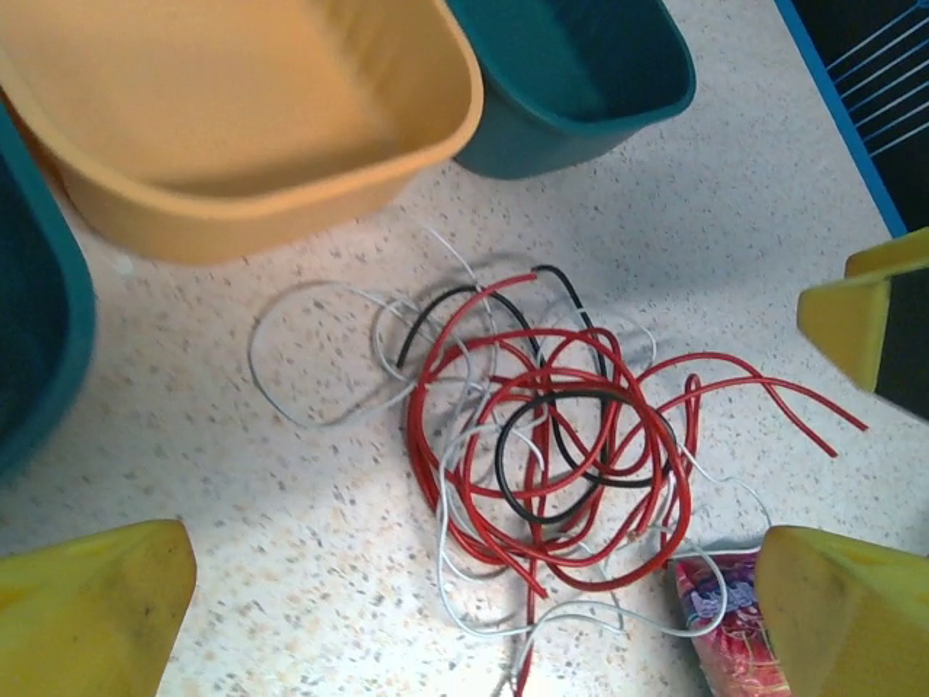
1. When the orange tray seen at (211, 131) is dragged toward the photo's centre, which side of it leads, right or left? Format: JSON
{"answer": "right"}
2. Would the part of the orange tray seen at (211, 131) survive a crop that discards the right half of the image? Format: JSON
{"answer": "yes"}
